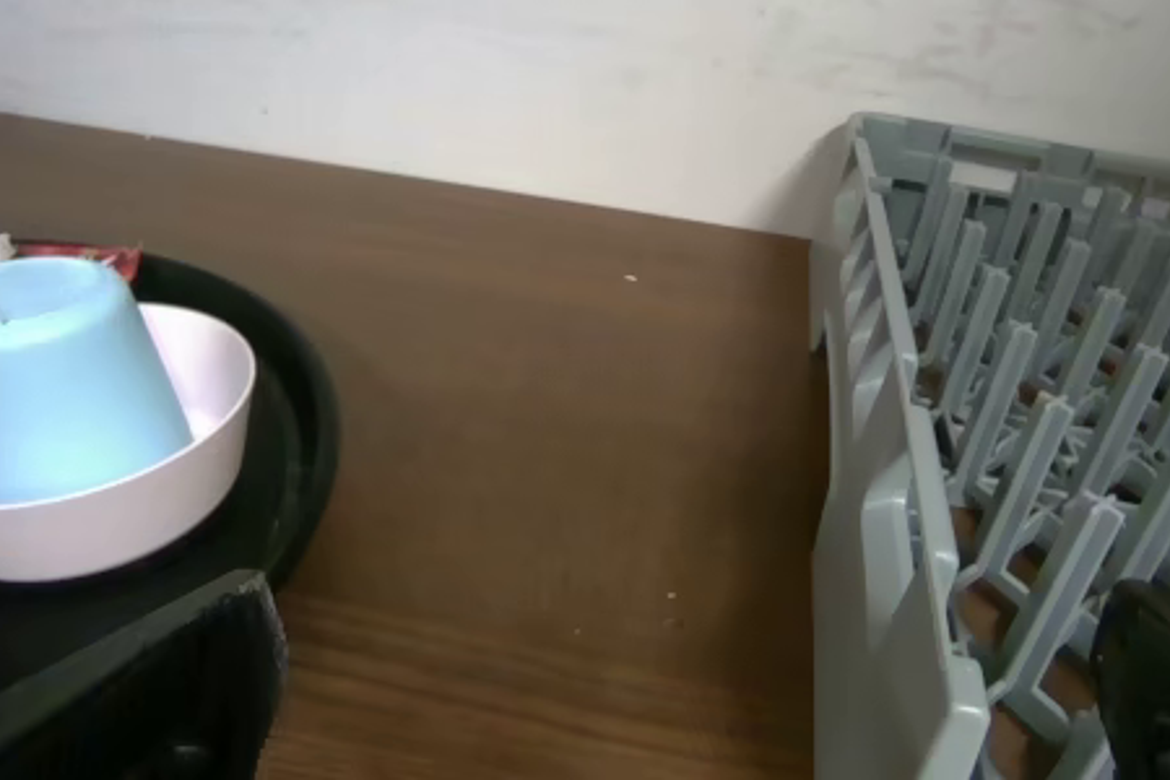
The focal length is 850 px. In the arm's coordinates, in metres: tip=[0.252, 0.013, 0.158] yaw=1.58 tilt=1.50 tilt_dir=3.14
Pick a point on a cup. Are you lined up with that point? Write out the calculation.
Cup: at (50, 393)
Where the gripper would land if lowered straight down: below the image
Offset right in the image ≈ -0.188 m
Offset up in the image ≈ 0.151 m
Image right, in the arm's axes = (cos(yaw), sin(yaw)) = (cos(1.58), sin(1.58)) = (-0.009, 1.000)
Image up, in the arm's axes = (-sin(yaw), cos(yaw)) = (-1.000, -0.009)
Move = offset right × image right + offset up × image up = -0.188 × (-0.009, 1.000) + 0.151 × (-1.000, -0.009) = (-0.149, -0.189) m
New position = tip + move = (0.252, 0.013) + (-0.149, -0.189) = (0.103, -0.176) m
Length of the move = √((-0.149)² + (-0.189)²) = 0.241 m
Lined up (within 0.02 m)? 0.241 ≥ 0.02, so no
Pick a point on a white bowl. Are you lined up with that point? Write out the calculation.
White bowl: at (63, 536)
Where the gripper would land if lowered straight down: below the image
Offset right in the image ≈ -0.183 m
Offset up in the image ≈ 0.134 m
Image right, in the arm's axes = (cos(yaw), sin(yaw)) = (cos(1.58), sin(1.58)) = (-0.009, 1.000)
Image up, in the arm's axes = (-sin(yaw), cos(yaw)) = (-1.000, -0.009)
Move = offset right × image right + offset up × image up = -0.183 × (-0.009, 1.000) + 0.134 × (-1.000, -0.009) = (-0.132, -0.184) m
New position = tip + move = (0.252, 0.013) + (-0.132, -0.184) = (0.120, -0.171) m
Length of the move = √((-0.132)² + (-0.184)²) = 0.226 m
Lined up (within 0.02 m)? 0.226 ≥ 0.02, so no
